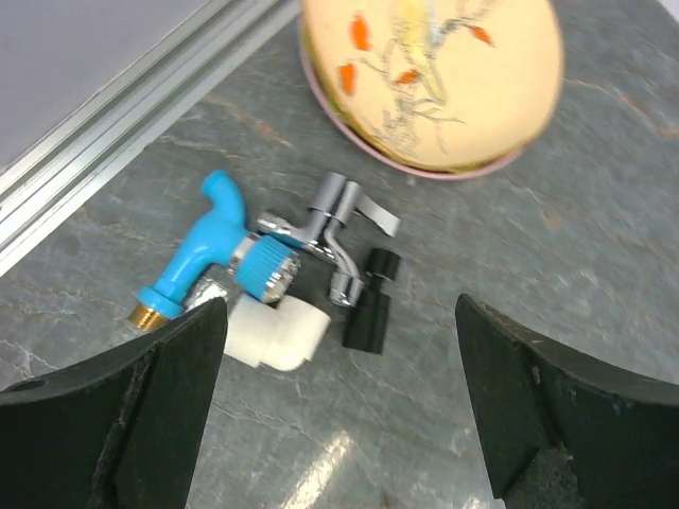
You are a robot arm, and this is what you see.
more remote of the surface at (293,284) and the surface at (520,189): surface at (520,189)
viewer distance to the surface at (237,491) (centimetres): 26
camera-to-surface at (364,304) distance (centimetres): 27
